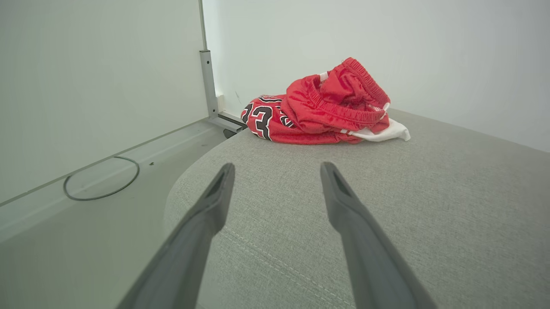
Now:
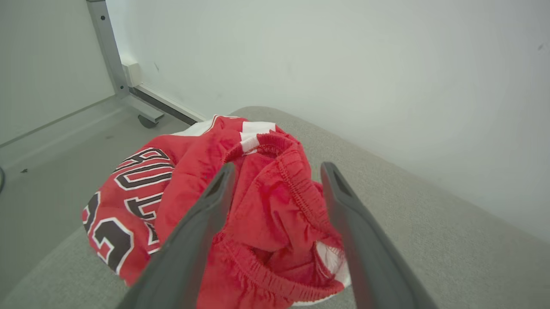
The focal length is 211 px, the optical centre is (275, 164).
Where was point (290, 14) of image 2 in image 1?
[336, 32]
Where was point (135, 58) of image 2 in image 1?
[222, 91]
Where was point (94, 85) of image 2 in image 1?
[197, 109]
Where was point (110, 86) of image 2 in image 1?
[206, 109]
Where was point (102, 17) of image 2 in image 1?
[207, 62]
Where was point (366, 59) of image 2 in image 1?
[397, 48]
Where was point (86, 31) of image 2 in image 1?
[195, 73]
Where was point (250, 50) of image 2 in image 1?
[309, 63]
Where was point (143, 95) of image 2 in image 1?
[227, 116]
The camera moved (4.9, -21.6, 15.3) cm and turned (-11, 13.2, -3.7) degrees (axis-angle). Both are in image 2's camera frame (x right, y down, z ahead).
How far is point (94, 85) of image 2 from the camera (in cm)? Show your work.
In image 1: (197, 109)
Lens distortion: too large to triangulate
Depth by eye: about 72.6 cm
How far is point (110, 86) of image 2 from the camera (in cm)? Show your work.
In image 1: (206, 109)
Lens distortion: too large to triangulate
Depth by eye: about 77.3 cm
